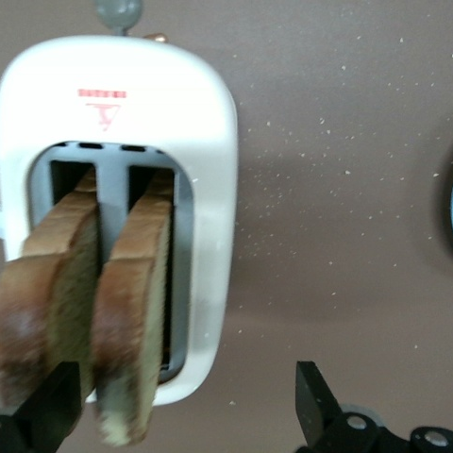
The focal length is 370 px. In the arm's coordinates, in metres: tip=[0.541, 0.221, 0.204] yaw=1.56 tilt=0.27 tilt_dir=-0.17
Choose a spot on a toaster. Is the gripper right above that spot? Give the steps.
Toaster: at (209, 189)
Going straight down, the gripper lands at: (198, 308)
Error right in the image ≈ 0.009 m
Error up in the image ≈ 0.070 m
Image right, in the arm's axes = (cos(yaw), sin(yaw)) = (cos(1.56), sin(1.56)) = (0.011, 1.000)
Image up, in the arm's axes = (-sin(yaw), cos(yaw)) = (-1.000, 0.011)
Move = error right × image right + error up × image up = 0.009 × (0.011, 1.000) + 0.070 × (-1.000, 0.011) = (-0.070, 0.010) m
New position = tip + move = (0.541, 0.221) + (-0.070, 0.010) = (0.471, 0.231) m
Distance to move = √((-0.070)² + 0.010²) = 0.071 m
Lined up (within 0.02 m)? 0.071 ≥ 0.02, so no
